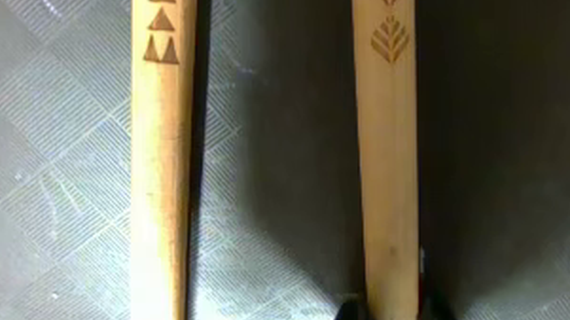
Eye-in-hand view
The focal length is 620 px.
Tell me the distance from the viewpoint to pixel 428,260. Reply in plain English.
=> Close to 3.6 in.
Which object, pixel 108,220 or pixel 538,50, has more distance to the camera? Reply in plain English.
=> Pixel 108,220 is deeper.
How far back from the lens is pixel 16,243? Reply in plain English.
=> Maybe 4.1 in.
is the camera less than 6.4 in away from pixel 269,97
Reply YES or NO.
=> YES
what depth is pixel 387,296 at
Reply in plain English.
=> Depth: 3.6 in.
Work out how far pixel 262,267 is from the camera's viewpoint. Reply in plain English.
=> About 3.8 in.
